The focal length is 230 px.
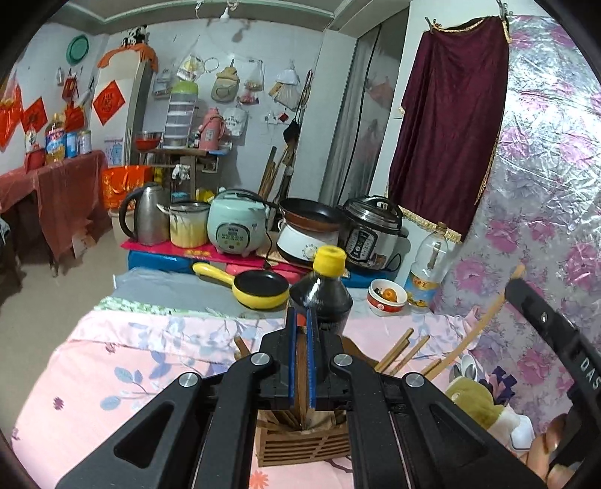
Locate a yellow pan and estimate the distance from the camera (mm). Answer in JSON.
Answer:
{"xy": [259, 287], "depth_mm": 583}

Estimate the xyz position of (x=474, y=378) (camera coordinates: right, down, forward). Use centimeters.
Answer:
(41.0, 28.9, 37.4)

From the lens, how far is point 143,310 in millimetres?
436

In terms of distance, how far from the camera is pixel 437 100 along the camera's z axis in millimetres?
667

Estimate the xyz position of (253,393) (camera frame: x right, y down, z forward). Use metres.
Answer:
(-0.015, 0.043, 0.062)

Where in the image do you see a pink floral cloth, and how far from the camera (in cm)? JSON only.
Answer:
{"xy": [132, 361], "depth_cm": 29.9}

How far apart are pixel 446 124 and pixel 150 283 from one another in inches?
44.86

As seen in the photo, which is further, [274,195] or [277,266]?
[274,195]

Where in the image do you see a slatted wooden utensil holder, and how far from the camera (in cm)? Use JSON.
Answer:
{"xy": [304, 446], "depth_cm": 19.4}

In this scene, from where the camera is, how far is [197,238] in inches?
30.65

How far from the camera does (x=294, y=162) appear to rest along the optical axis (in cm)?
201.3

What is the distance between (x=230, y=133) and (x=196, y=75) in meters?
0.758

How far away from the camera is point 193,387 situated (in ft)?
0.199

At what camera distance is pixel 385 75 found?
166.3cm

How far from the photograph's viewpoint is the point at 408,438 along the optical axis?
4.5cm

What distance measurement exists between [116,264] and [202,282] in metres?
1.197

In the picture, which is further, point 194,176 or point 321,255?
point 194,176

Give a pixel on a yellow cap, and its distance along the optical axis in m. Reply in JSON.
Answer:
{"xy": [329, 262], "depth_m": 0.238}

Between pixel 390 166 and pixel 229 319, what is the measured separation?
0.994 m

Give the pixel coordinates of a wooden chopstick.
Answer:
(301, 383)

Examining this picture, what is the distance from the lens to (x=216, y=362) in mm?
362
